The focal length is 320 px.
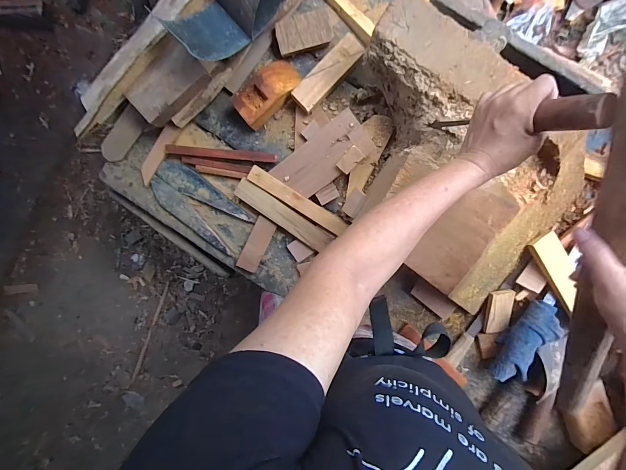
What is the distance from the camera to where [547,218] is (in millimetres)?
585

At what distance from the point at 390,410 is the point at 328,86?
55.1 centimetres

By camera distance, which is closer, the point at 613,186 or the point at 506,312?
the point at 613,186

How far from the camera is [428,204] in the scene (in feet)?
1.147

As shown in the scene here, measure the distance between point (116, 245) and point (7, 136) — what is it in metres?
0.531

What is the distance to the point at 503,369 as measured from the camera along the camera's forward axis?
610 mm

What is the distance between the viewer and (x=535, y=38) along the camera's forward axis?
107.5 cm

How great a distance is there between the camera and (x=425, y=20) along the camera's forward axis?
465mm

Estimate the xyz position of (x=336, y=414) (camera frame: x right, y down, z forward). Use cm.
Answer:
(1.6, 11.5, 20.8)

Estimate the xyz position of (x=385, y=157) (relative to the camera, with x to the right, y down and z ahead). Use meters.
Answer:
(0.141, -0.151, 0.628)

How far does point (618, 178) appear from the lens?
308mm

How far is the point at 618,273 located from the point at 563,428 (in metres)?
0.537

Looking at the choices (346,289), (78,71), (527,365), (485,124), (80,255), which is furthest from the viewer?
(80,255)

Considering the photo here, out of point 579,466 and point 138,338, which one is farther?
point 138,338

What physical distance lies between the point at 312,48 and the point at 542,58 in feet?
1.494

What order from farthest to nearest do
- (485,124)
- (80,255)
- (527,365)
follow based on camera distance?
(80,255) → (527,365) → (485,124)

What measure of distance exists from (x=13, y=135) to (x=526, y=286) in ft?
5.532

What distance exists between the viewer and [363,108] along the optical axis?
0.623 metres

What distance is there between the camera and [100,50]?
3.712ft

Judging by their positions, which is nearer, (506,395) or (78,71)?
(506,395)

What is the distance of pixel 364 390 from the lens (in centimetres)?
22.7

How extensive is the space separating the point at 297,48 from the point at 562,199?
1.803 feet

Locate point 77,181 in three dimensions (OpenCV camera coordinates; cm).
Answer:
(-89.1, -20.3, 121.8)
